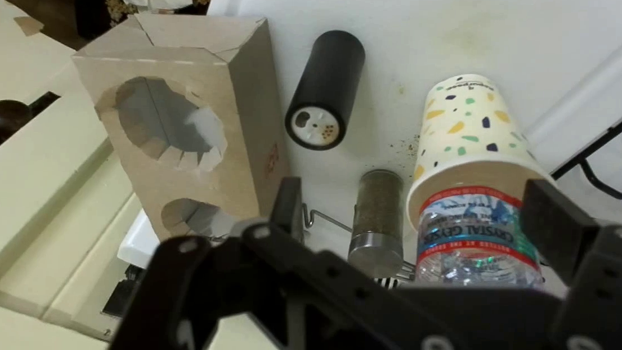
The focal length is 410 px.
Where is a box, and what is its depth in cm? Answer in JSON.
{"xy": [246, 131], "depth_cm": 28.5}
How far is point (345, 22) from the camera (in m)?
0.297
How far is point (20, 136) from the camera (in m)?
0.507
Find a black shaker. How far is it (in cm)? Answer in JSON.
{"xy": [330, 87], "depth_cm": 25.0}
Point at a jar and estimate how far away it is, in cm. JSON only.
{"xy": [378, 218], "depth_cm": 34.1}
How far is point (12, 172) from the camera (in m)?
0.473
